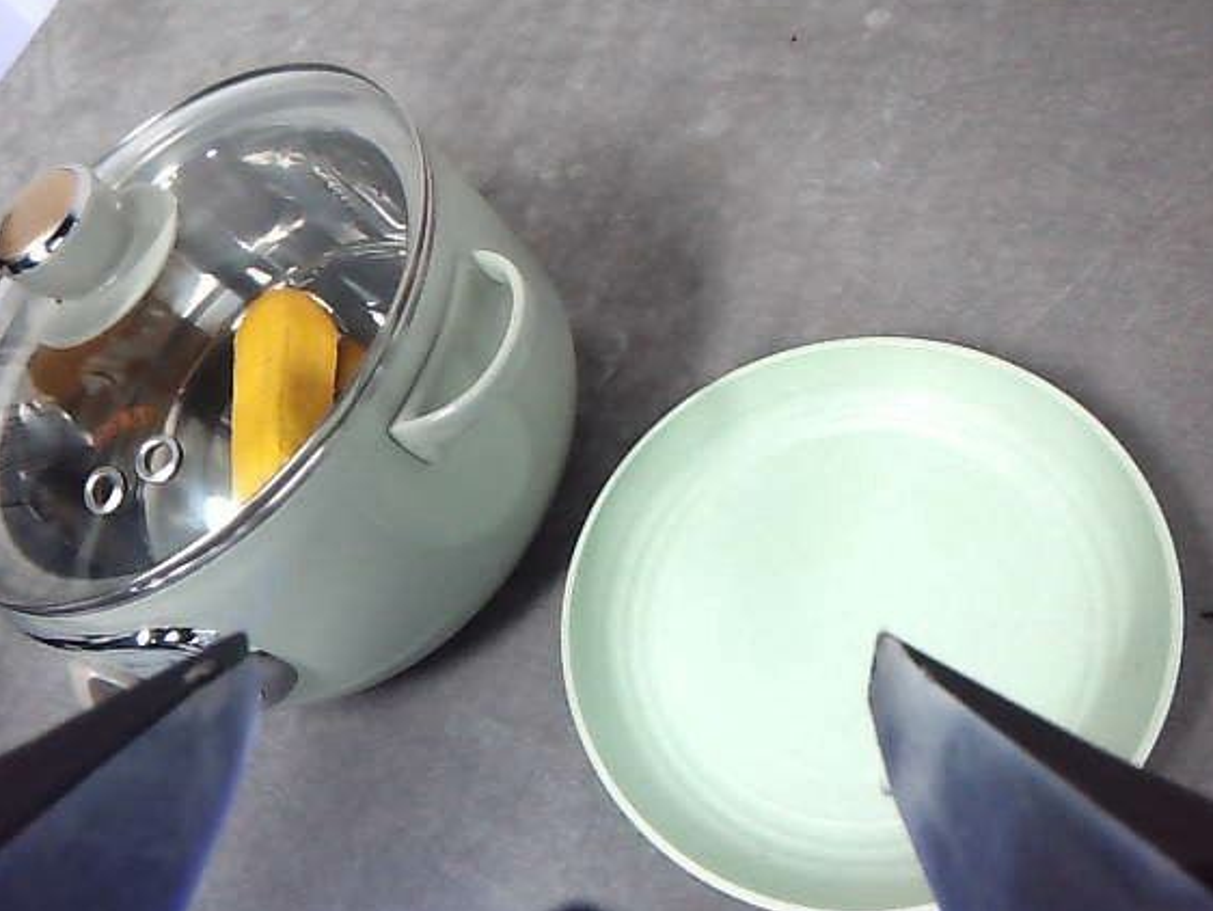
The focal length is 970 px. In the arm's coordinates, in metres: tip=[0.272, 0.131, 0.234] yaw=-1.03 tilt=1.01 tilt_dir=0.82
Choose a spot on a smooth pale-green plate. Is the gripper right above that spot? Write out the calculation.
Smooth pale-green plate: at (853, 488)
Where the gripper would land: (828, 909)
Gap right in the picture ≈ 0.028 m
Gap up in the picture ≈ 0.144 m
Picture right, in the arm's axes = (cos(yaw), sin(yaw)) = (cos(-1.03), sin(-1.03)) = (0.515, -0.857)
Picture up, in the arm's axes = (-sin(yaw), cos(yaw)) = (0.857, 0.515)
Move = gap right · picture right + gap up · picture up = 0.028 · (0.515, -0.857) + 0.144 · (0.857, 0.515) = (0.138, 0.050) m
New position = tip + move = (0.272, 0.131) + (0.138, 0.050) = (0.410, 0.181) m
Distance to move = √(0.138² + 0.050²) = 0.147 m
Lined up (within 0.02 m)? 0.147 ≥ 0.02, so no
